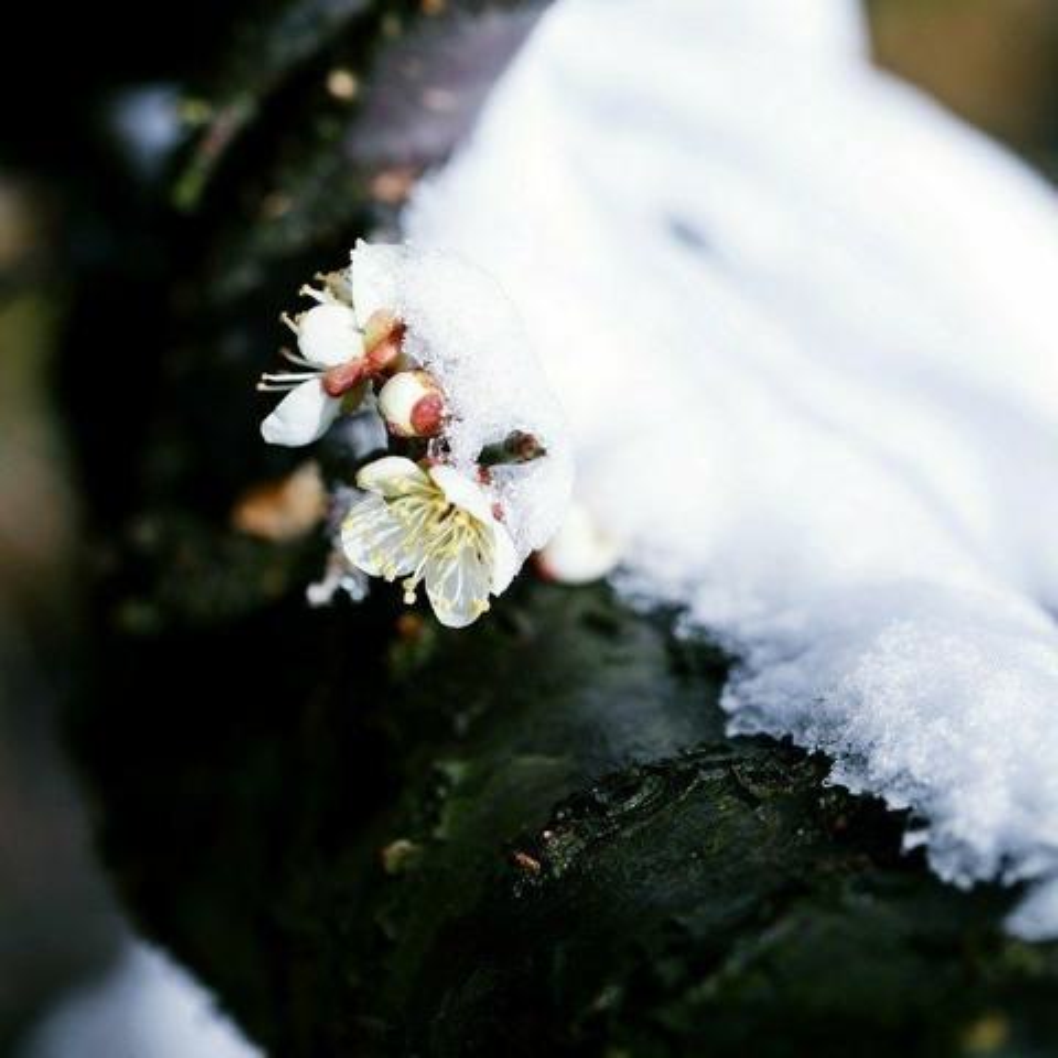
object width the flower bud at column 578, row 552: 0.9 centimetres.
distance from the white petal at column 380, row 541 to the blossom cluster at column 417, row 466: 1.3 centimetres.
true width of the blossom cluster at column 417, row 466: 3.3 centimetres.
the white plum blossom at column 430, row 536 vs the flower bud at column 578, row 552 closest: The white plum blossom.
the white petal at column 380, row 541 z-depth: 26.0 centimetres.
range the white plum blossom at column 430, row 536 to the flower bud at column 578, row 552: 4.7 centimetres.
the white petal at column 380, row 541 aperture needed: 1.1 centimetres.
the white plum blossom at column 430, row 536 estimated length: 2.3 centimetres.
